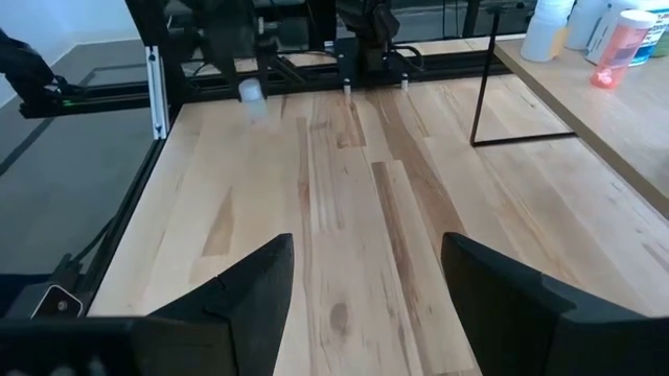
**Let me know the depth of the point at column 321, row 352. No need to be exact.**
29 centimetres

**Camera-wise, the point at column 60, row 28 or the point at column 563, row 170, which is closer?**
the point at column 563, row 170

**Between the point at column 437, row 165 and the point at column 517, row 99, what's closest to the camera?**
the point at column 437, row 165

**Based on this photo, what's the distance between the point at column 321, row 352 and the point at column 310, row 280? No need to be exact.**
7 centimetres

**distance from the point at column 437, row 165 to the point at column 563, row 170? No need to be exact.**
16 centimetres

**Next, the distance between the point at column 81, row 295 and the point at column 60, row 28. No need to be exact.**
356 centimetres

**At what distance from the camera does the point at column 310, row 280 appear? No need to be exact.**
35 centimetres

